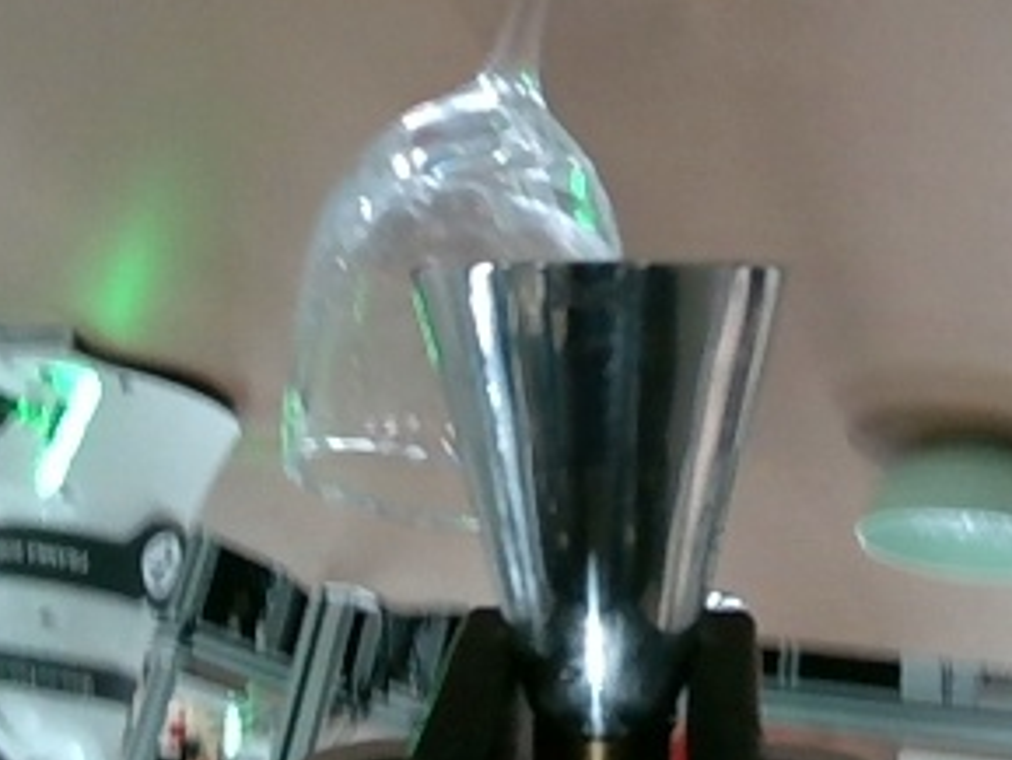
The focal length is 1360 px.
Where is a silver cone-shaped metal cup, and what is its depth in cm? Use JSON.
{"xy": [597, 380], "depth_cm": 13.4}
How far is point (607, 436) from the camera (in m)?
0.135
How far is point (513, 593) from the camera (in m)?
0.142
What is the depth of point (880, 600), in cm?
122.5
